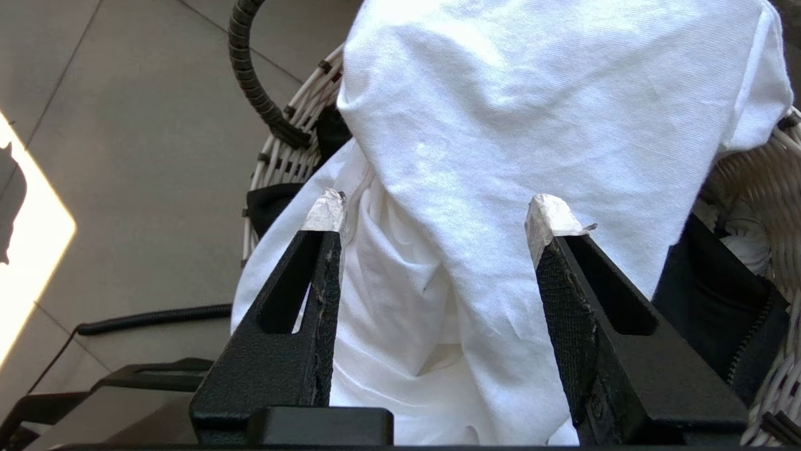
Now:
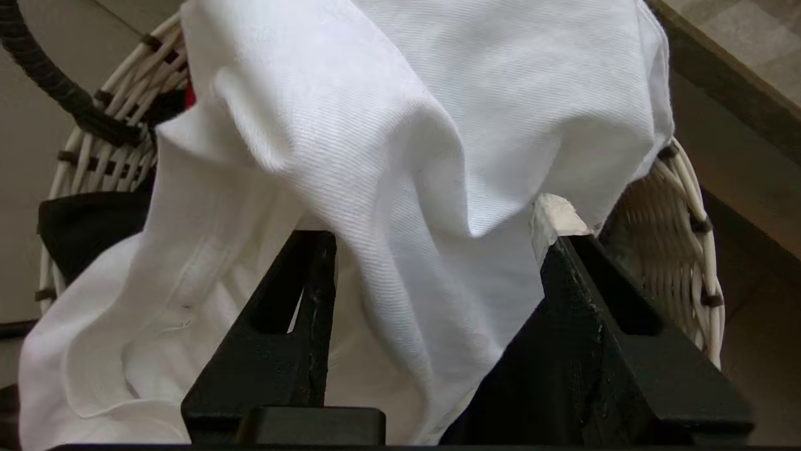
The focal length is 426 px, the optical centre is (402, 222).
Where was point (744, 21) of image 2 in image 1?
out of view
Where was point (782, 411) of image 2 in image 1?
out of view
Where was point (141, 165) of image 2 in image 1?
[308, 164]
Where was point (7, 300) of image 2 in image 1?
[175, 293]
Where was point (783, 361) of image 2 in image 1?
out of view
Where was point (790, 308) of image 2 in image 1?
out of view
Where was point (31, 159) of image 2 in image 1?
[193, 177]
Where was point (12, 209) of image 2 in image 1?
[179, 219]
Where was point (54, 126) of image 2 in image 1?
[210, 150]
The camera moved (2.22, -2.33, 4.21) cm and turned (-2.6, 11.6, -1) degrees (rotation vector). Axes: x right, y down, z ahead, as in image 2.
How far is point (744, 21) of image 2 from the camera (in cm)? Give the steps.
In image 1: out of view, so can't triangulate
Estimated depth ≈ 25.7 cm
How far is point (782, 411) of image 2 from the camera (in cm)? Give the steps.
In image 1: out of view, so can't triangulate
Estimated depth ≈ 51.0 cm
